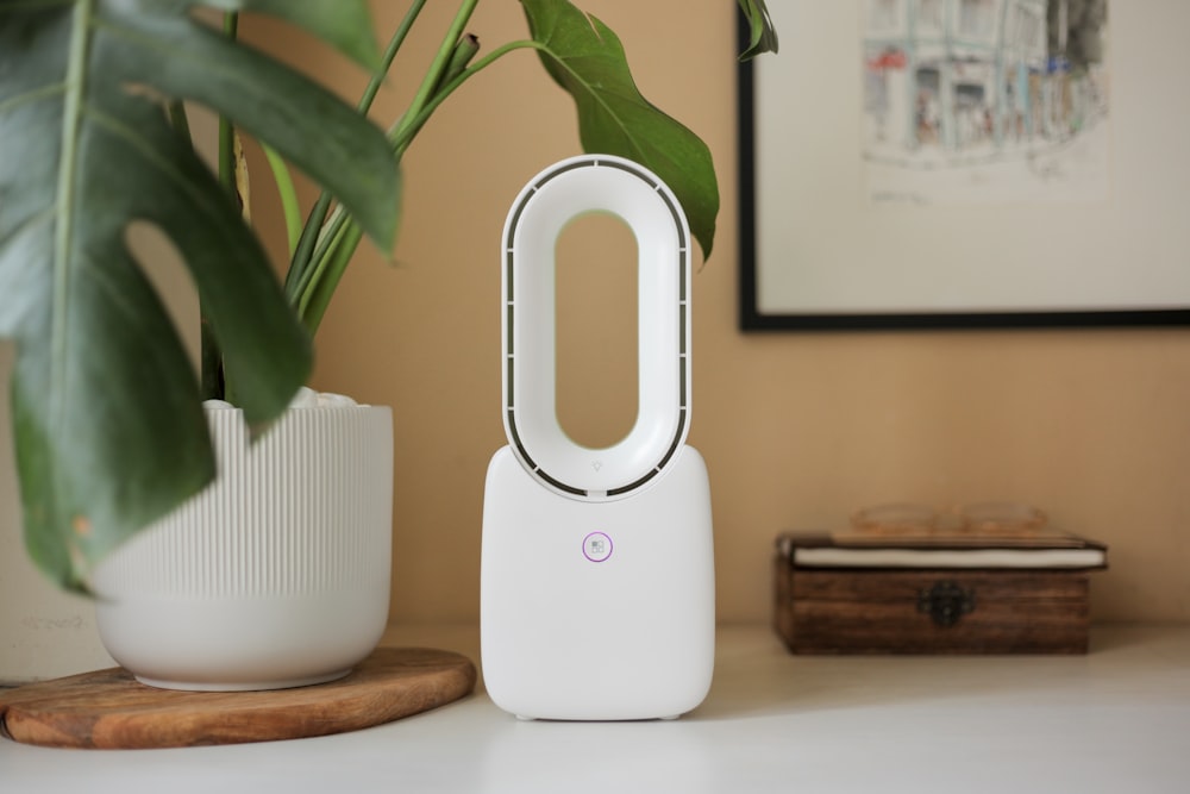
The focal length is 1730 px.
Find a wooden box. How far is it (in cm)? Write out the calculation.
Location: (931, 598)
Edges: (776, 598), (1088, 600)
Size in the image = sqrt((1088 - 776)**2 + (600 - 598)**2) = 312 px
Real size ~ 21.0 cm
Depth = focal length * real size / size in the image = 1730 * 21.0 / 312 = 116.4 cm
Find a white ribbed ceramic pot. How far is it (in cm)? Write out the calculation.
Location: (262, 561)
Edges: (136, 675), (390, 442)
Size in the image = sqrt((390 - 136)**2 + (675 - 442)**2) = 345 px
Real size ~ 19.3 cm
Depth = focal length * real size / size in the image = 1730 * 19.3 / 345 = 96.8 cm
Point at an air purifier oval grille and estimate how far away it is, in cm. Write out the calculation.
Location: (540, 326)
Edges: (595, 155), (595, 498)
Size in the image = 498 - 155 = 343 px
Real size ~ 19.9 cm
Depth = focal length * real size / size in the image = 1730 * 19.9 / 343 = 100.4 cm
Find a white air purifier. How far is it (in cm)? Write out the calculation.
Location: (599, 507)
Edges: (594, 155), (599, 717)
Size in the image = sqrt((599 - 594)**2 + (717 - 155)**2) = 562 px
Real size ~ 31.8 cm
Depth = focal length * real size / size in the image = 1730 * 31.8 / 562 = 97.9 cm
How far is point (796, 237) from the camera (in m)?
1.312
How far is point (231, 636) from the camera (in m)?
0.959
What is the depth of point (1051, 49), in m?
1.305
